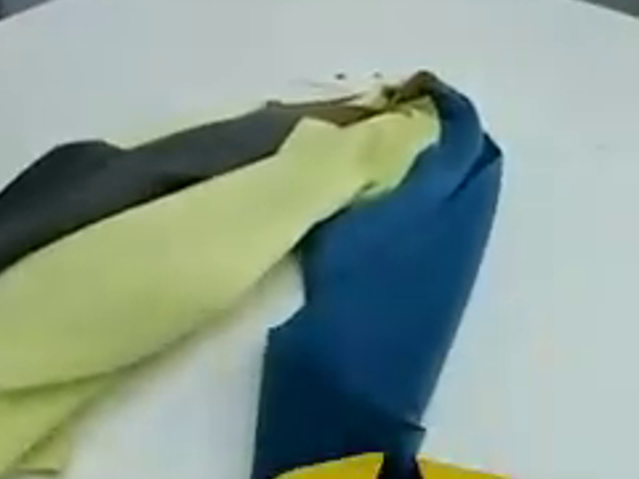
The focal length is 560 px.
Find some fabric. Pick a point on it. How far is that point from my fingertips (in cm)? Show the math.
Where the fingertips would meet: pixel (419, 435), depth ≈ 12.8 cm
Fabric: pixel (355, 360), depth ≈ 22.5 cm
Forward = object depth - fingertip depth = 22.5 - 12.8 = 9.7 cm
Right of the fingertips ≈ -1.8 cm
Down from the fingertips ≈ 0.8 cm
Total distance = √(forward² + right² + down²) = √(9.7² + (-1.8)² + 0.8²) = 9.9 cm
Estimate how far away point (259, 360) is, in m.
0.228
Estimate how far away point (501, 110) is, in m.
0.455
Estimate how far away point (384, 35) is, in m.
0.585
